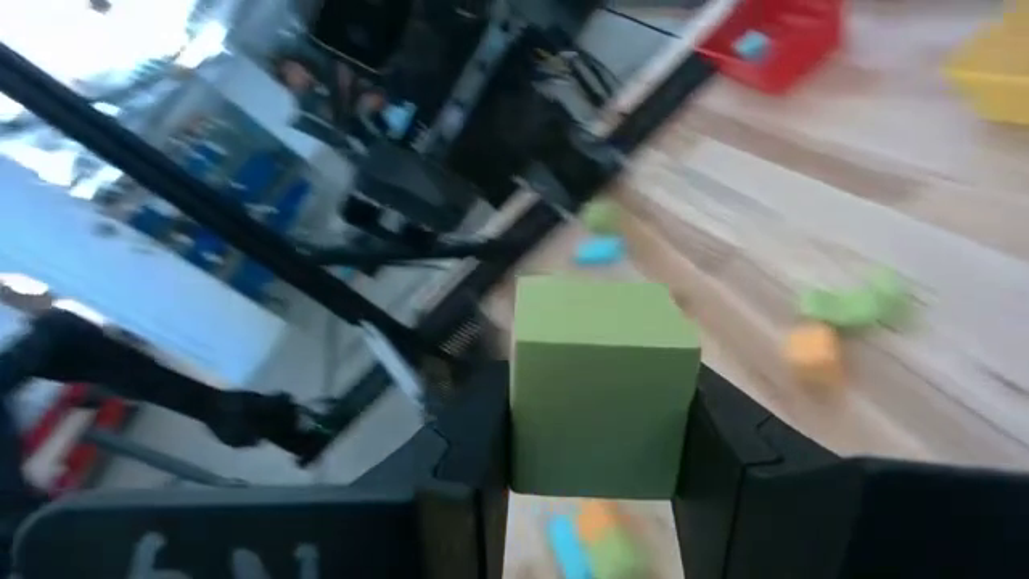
### Is the orange block located at <812, 344> more than 20 mm in width? Reply YES or NO.
YES

### Between the orange block located at <812, 344> and the green block located at <605, 356>, which is nearer the lens?
green block

### Can I get the width of the green block located at <605, 356>? Answer in mm. Roughly is fine. Number only.
29

